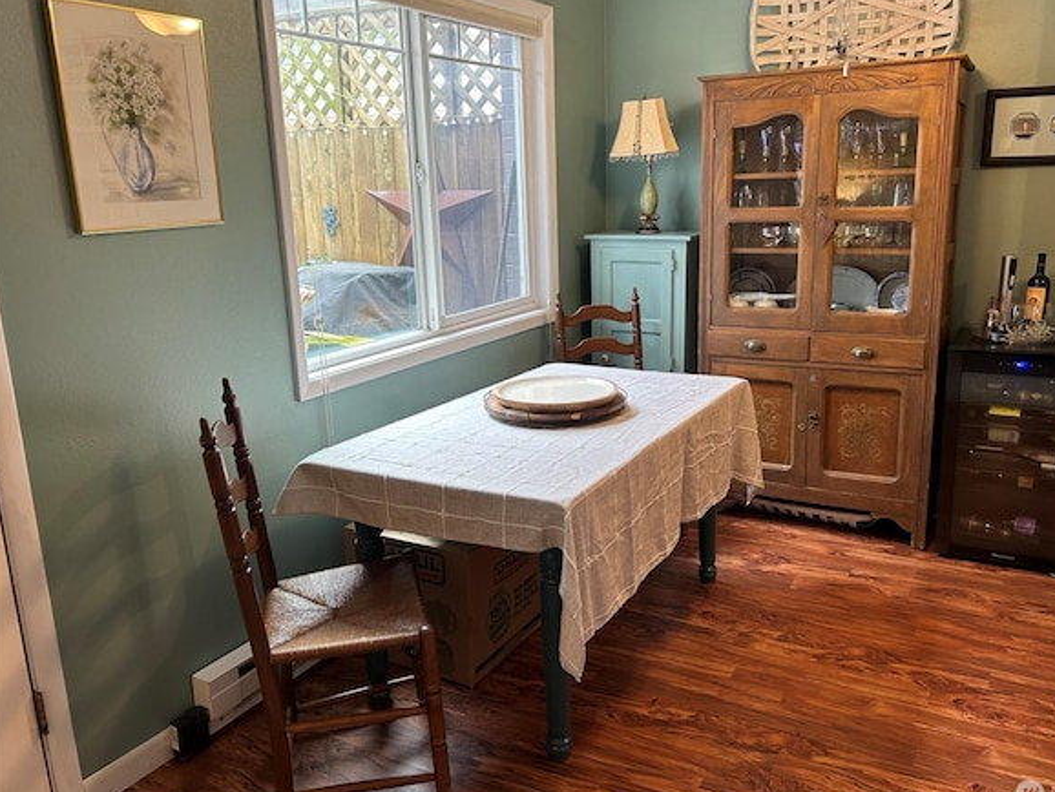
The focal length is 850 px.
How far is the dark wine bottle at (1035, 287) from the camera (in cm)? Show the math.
Edges: (1043, 251), (1033, 322)
Physical span ≈ 27.9 cm
Apparent span = √((1043 - 1033)² + (322 - 251)²) = 72 px
Distance = focal length · physical span / apparent span = 850 · 27.9 / 72 = 329.4 cm
